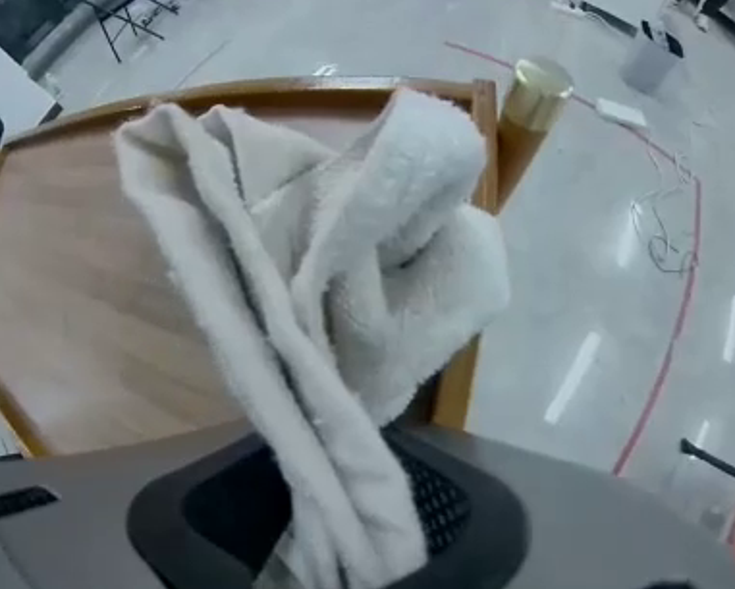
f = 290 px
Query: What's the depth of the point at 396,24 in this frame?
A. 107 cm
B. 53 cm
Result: A.
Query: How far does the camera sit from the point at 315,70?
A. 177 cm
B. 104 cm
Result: B.
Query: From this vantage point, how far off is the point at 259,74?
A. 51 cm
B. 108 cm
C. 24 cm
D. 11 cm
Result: B.
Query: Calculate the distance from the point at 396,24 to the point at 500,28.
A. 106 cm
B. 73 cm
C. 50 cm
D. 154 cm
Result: C.
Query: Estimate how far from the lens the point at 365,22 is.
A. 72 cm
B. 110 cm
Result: B.
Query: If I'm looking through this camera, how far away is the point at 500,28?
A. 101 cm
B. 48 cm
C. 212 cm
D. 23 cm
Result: A.
